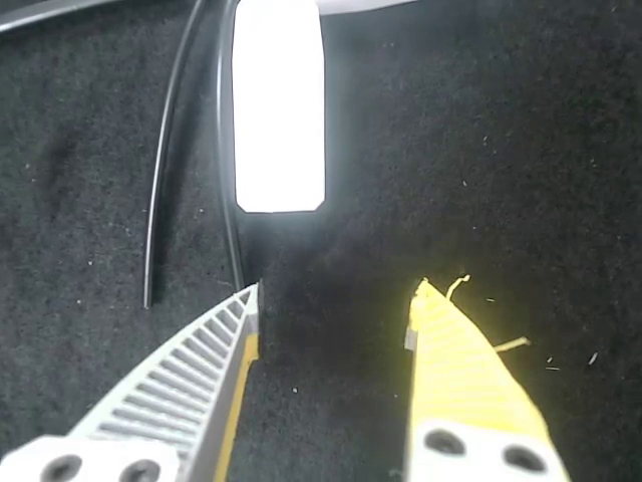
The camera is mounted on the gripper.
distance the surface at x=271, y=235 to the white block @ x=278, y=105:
4 centimeters.
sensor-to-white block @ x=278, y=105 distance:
11 centimeters.
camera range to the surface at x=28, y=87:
13 centimeters.
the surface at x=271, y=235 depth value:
14 centimeters.
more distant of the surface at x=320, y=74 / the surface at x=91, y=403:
The surface at x=91, y=403.
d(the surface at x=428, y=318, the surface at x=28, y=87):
13 centimeters.
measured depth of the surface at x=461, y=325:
11 centimeters.
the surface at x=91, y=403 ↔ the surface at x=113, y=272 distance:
4 centimeters.
